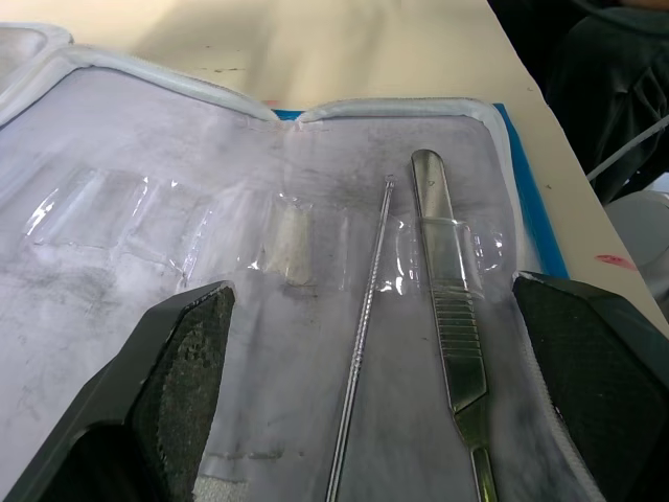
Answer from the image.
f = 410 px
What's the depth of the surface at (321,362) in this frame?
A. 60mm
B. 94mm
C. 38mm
B.
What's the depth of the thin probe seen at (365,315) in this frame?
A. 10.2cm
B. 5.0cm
A.
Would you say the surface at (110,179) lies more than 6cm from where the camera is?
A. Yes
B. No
A.
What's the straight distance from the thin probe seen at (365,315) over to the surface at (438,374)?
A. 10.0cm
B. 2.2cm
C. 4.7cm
B.
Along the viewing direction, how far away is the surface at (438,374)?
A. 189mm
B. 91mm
B.
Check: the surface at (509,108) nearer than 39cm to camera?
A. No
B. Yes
B.
